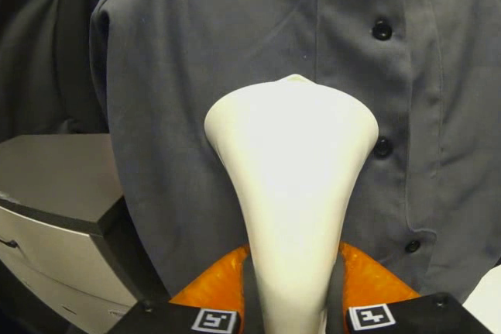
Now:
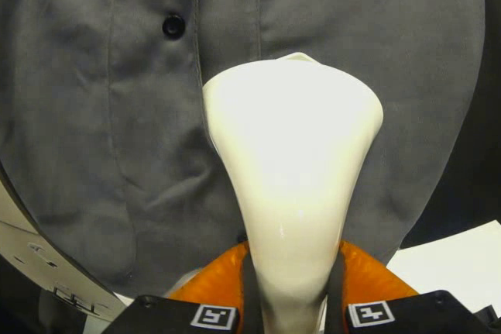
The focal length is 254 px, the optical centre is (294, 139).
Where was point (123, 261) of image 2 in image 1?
hidden
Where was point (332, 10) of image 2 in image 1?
[483, 123]
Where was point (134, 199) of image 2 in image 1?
hidden
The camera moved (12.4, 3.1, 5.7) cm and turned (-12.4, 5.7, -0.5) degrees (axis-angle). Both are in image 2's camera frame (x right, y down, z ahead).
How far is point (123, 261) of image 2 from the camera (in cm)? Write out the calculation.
In image 1: hidden, so can't triangulate
Depth ≈ 15.6 cm
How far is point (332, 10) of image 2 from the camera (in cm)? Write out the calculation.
In image 1: (483, 123)
Lens distortion: too large to triangulate
Depth ≈ 12.5 cm
